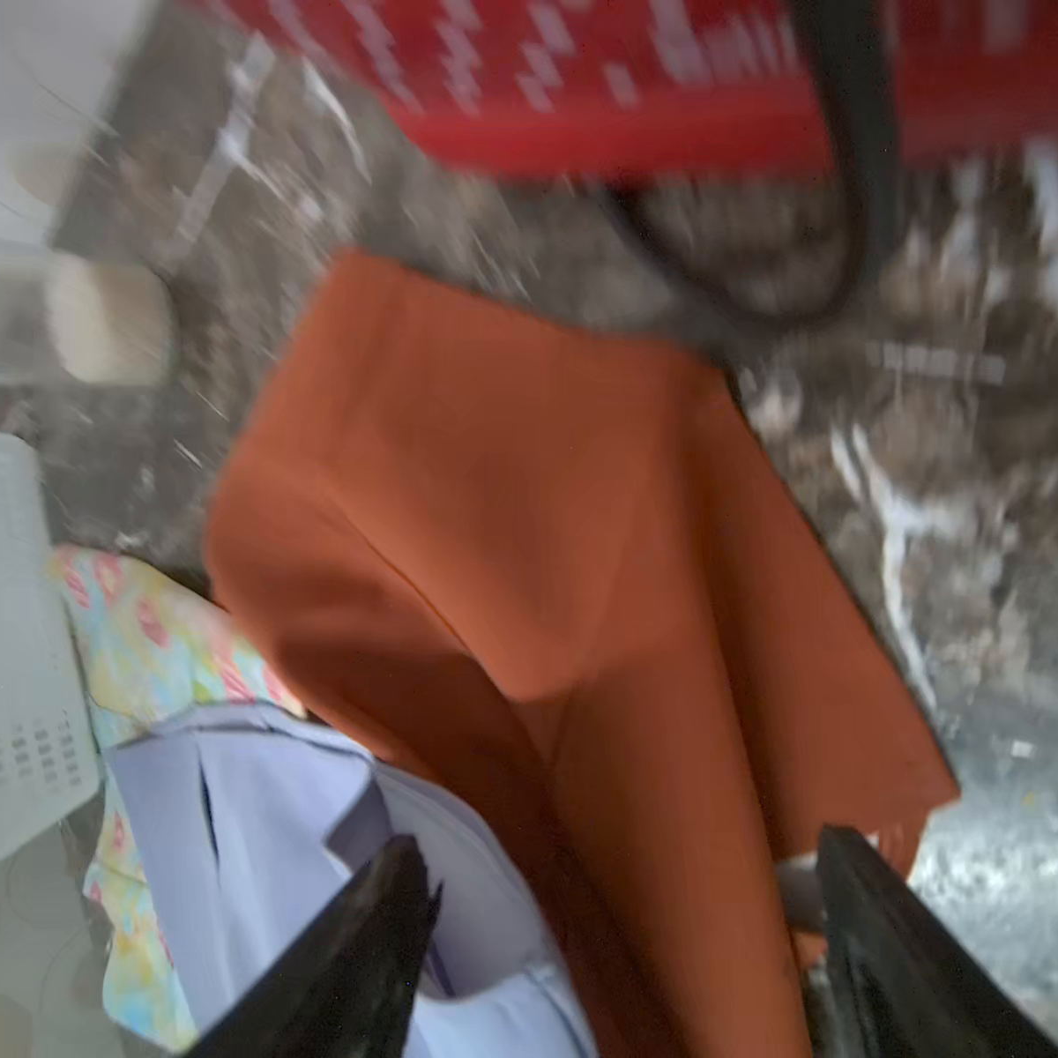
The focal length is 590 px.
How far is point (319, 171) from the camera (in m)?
0.253
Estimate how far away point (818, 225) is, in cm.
15.3
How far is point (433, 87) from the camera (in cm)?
14.2
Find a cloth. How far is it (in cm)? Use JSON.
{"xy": [522, 567], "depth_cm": 17.7}
